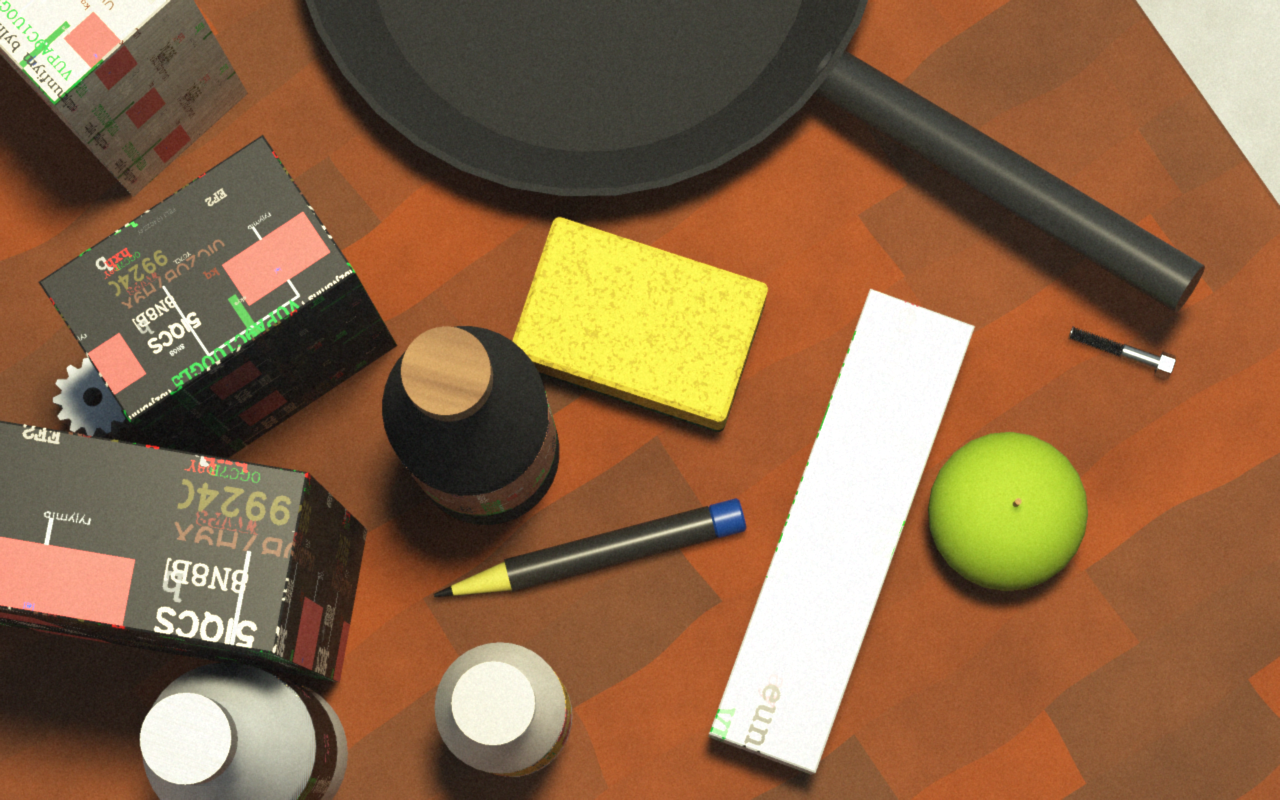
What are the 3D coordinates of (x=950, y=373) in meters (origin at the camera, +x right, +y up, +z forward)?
(0.123, 0.010, 1.249)

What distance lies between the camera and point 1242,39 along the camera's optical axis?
1.960m

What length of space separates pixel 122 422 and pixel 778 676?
282 mm

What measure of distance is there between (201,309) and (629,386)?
0.203 m

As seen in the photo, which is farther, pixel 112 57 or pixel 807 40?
pixel 807 40

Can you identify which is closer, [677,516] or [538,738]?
[538,738]

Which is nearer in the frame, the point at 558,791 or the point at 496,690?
the point at 496,690

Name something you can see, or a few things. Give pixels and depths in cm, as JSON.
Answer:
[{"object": "gear", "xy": [82, 406], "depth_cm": 127.1}, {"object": "marker", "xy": [606, 550], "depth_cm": 126.8}]

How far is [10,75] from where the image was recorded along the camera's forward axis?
1311mm

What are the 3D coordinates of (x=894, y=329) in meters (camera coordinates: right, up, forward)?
(0.101, 0.028, 1.252)

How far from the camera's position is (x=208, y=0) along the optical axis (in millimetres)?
1314

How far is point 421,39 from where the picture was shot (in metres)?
1.307

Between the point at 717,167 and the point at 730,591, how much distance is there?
0.175 metres

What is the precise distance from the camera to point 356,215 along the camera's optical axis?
1.301 m

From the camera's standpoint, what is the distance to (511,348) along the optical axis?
1145 millimetres

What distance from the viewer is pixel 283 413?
127.4 cm

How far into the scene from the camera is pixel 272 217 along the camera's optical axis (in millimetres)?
1125

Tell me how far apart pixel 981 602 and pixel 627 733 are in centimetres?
15.2
